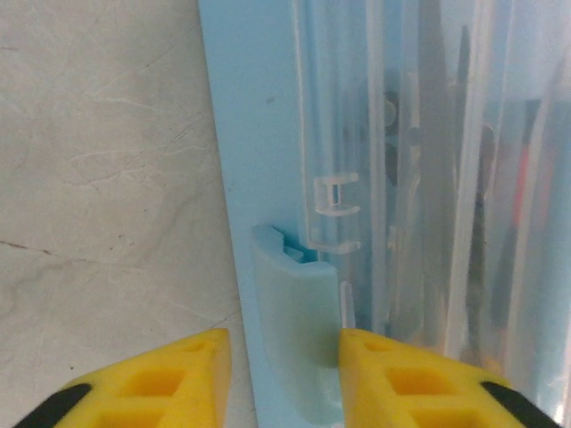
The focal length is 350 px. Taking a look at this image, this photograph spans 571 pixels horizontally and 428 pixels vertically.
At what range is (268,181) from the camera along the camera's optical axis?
111mm

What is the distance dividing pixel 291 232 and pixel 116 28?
9.5 centimetres

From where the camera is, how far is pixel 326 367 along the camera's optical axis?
0.091m

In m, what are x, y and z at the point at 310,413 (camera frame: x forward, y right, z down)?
(0.094, 0.008, 0.053)

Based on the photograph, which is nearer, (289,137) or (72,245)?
(289,137)

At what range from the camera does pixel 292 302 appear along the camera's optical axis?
88 mm

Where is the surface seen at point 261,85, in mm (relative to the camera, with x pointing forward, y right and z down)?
(102, -5, -38)

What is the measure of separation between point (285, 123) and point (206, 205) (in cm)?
7.0

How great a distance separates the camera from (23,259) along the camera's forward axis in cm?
11.7

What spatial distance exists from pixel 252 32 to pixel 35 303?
0.116 meters

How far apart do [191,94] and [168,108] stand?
0.012 meters

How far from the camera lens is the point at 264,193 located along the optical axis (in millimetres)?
115

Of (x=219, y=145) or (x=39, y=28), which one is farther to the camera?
(x=219, y=145)

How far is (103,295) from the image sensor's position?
13.4 centimetres

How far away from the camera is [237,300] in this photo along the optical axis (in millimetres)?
171

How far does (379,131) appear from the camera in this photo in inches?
3.29

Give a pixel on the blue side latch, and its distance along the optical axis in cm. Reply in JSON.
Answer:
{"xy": [293, 338], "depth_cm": 9.0}

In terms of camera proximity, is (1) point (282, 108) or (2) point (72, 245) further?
(2) point (72, 245)
